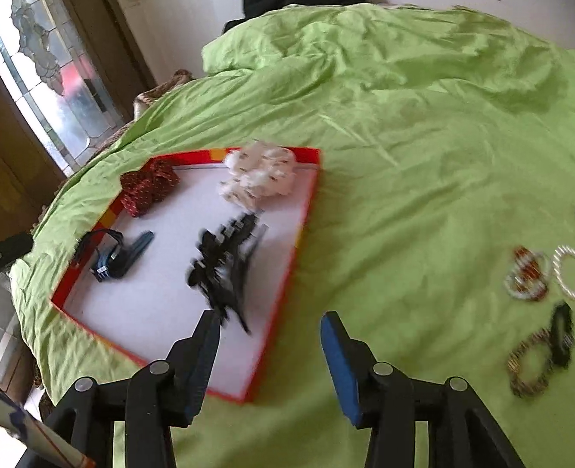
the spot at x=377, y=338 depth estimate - 173 mm
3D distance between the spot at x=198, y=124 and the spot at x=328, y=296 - 421 mm
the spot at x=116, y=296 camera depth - 233 mm
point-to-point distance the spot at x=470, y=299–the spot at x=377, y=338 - 89 mm
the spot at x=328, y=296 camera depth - 203 mm
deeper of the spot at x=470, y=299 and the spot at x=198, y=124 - the spot at x=198, y=124
